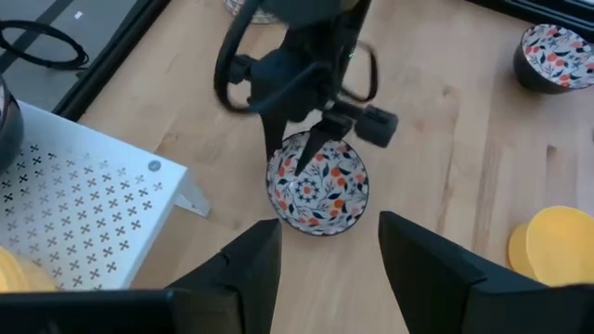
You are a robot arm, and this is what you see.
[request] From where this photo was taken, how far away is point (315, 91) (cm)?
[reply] 22.9 centimeters
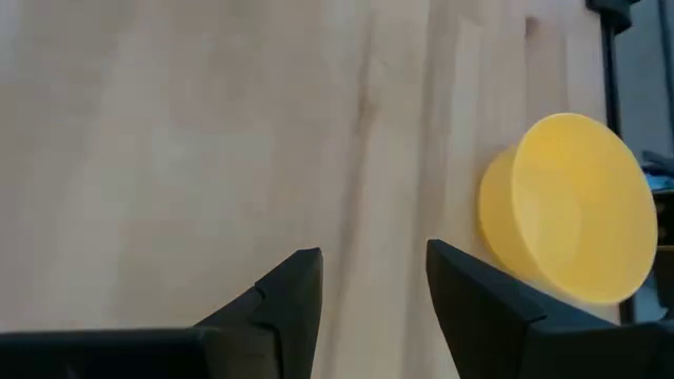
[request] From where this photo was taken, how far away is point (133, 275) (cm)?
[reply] 16.8 centimeters
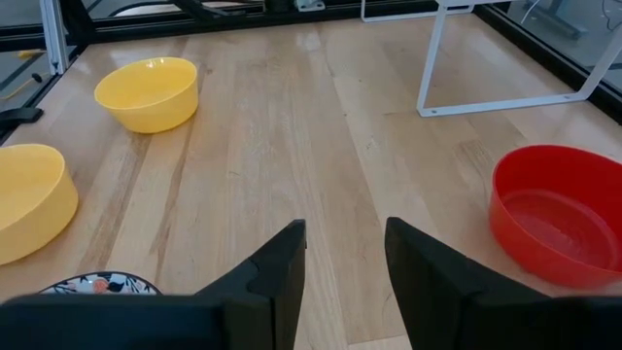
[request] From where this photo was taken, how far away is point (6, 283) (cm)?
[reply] 25.4 centimeters
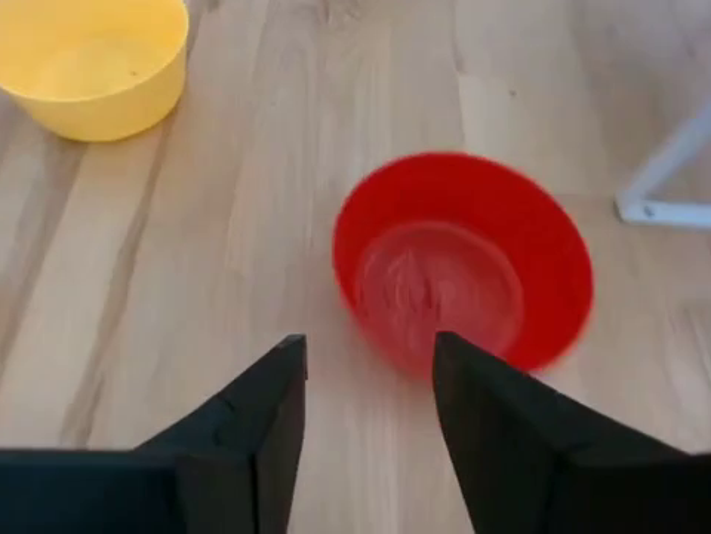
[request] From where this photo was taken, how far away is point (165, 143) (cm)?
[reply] 28.8 centimeters
